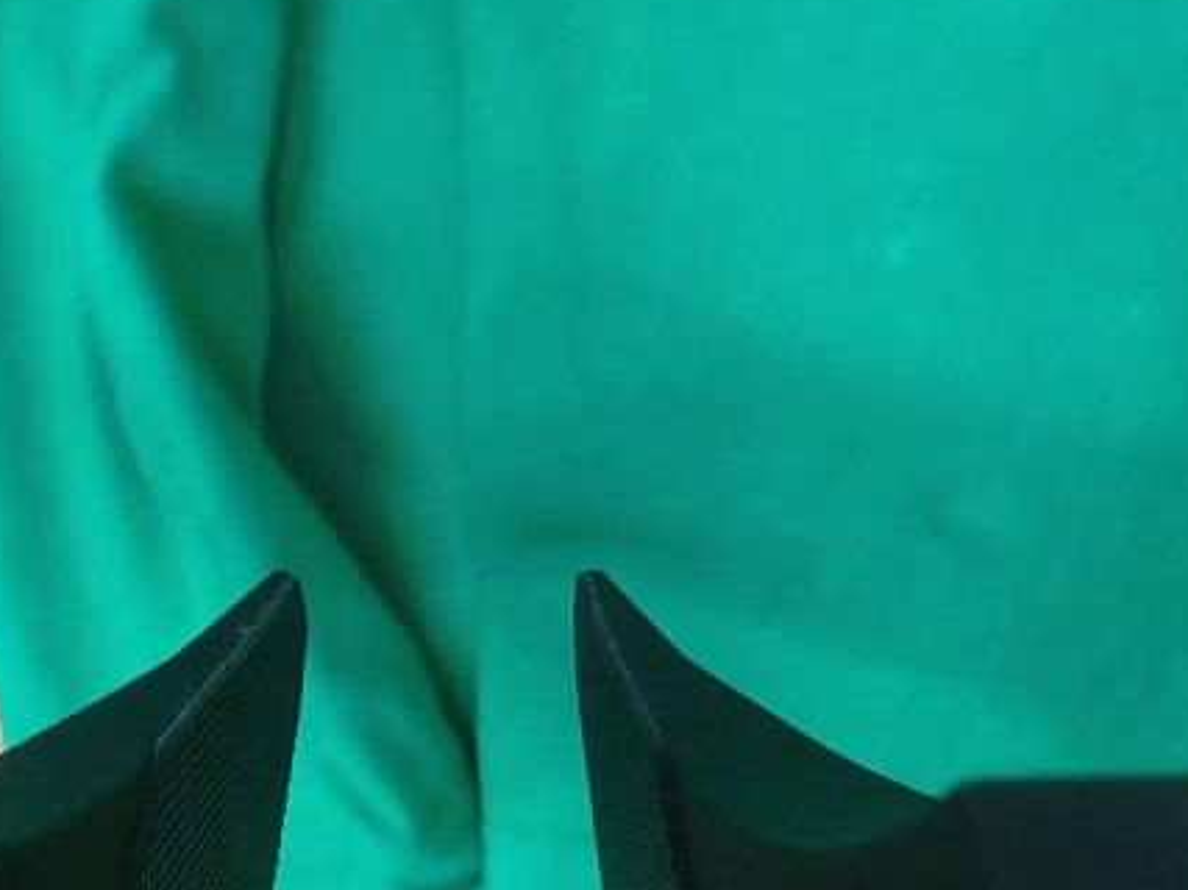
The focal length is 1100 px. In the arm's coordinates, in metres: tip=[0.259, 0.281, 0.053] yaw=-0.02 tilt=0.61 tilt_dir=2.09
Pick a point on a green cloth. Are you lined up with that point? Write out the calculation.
Green cloth: at (794, 204)
Where the gripper would land, going straight down: (511, 500)
Offset right in the picture ≈ 0.041 m
Offset up in the picture ≈ 0.050 m
Picture right, in the arm's axes = (cos(yaw), sin(yaw)) = (cos(-0.02), sin(-0.02)) = (1.000, -0.020)
Picture up, in the arm's axes = (-sin(yaw), cos(yaw)) = (0.020, 1.000)
Move = offset right × picture right + offset up × picture up = 0.041 × (1.000, -0.020) + 0.050 × (0.020, 1.000) = (0.042, 0.049) m
Target = tip + move = (0.259, 0.281) + (0.042, 0.049) = (0.301, 0.330) m
Distance to move = √(0.042² + 0.049²) = 0.065 m
Lined up (within 0.02 m)? 0.065 ≥ 0.02, so no
